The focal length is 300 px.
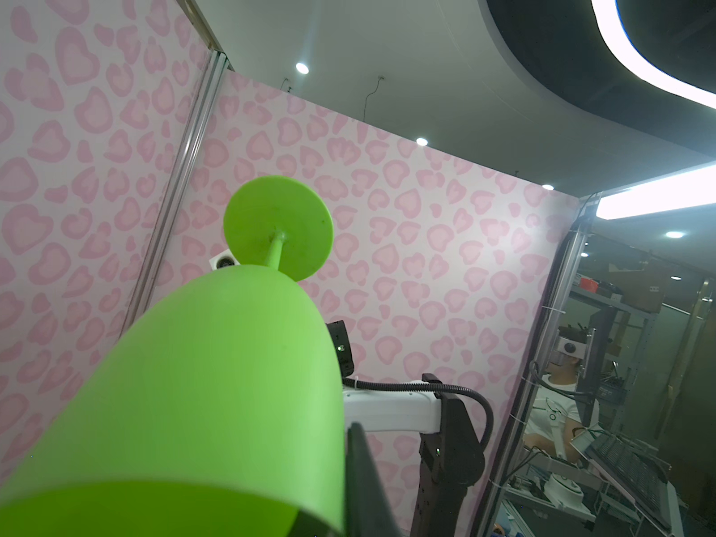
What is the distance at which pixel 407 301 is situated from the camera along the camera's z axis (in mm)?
823

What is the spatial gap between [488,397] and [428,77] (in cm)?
220.2

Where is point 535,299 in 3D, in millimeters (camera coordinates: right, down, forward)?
(472, 78, 832)

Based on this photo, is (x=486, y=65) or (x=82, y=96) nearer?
(x=82, y=96)

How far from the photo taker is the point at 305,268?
0.676ft

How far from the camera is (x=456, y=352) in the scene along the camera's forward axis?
0.827 meters

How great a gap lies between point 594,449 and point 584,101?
7.809 ft

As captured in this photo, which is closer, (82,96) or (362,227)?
(82,96)

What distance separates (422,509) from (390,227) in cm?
57.2

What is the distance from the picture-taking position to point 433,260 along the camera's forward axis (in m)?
0.827

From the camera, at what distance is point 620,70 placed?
2.040 metres

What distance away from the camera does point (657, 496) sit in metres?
0.656

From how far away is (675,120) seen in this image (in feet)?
7.240

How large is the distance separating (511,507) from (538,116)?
7.933 ft

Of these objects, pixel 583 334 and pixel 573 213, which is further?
pixel 573 213

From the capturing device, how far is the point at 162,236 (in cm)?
74.9

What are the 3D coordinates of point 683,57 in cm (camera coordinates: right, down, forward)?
(178.4, -108.9, 176.2)
